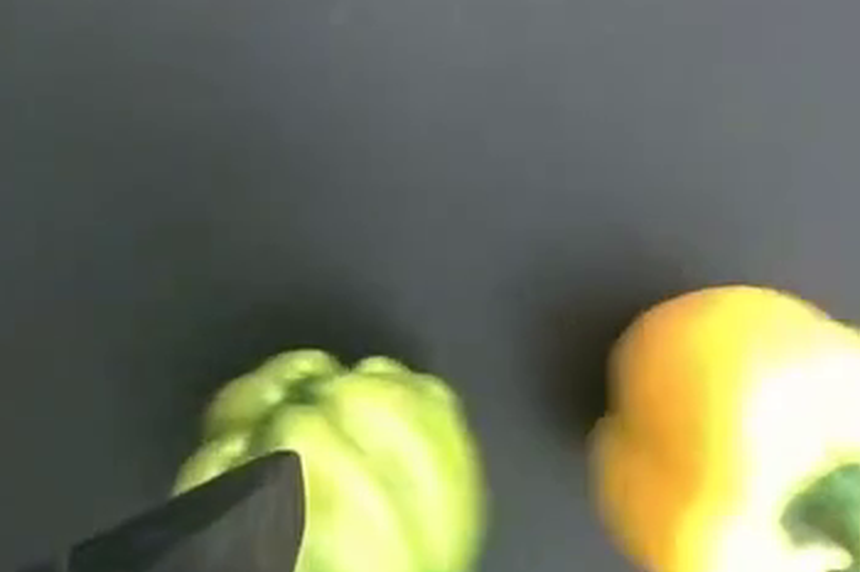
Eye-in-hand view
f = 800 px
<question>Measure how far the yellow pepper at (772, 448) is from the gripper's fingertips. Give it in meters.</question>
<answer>0.076</answer>
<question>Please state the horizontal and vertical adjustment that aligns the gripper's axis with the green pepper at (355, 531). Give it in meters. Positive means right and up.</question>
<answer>(-0.046, -0.034)</answer>
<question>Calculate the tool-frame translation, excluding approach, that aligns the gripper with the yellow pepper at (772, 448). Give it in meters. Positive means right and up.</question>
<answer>(0.042, -0.024)</answer>
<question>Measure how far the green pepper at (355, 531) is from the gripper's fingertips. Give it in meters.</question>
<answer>0.070</answer>
